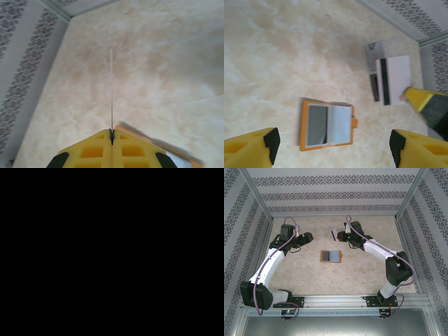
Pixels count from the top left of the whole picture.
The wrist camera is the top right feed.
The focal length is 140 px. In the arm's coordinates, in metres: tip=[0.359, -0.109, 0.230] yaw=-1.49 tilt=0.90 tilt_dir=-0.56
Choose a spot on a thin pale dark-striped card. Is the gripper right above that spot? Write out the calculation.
Thin pale dark-striped card: at (396, 80)
Spot straight below the gripper: (266, 122)
Gap right in the image ≈ 0.171 m
Gap up in the image ≈ 0.075 m
Image right, in the arm's axes = (cos(yaw), sin(yaw)) = (cos(-1.49), sin(-1.49)) = (0.081, -0.997)
Image up, in the arm's axes = (-sin(yaw), cos(yaw)) = (0.997, 0.081)
Move = gap right * image right + gap up * image up = 0.171 * (0.081, -0.997) + 0.075 * (0.997, 0.081) = (0.089, -0.164) m
Target = tip + move = (0.359, -0.109) + (0.089, -0.164) = (0.448, -0.273) m
Length of the move = sqrt(0.089^2 + (-0.164)^2) = 0.187 m
Lined up (within 0.02 m)? 0.187 >= 0.02, so no
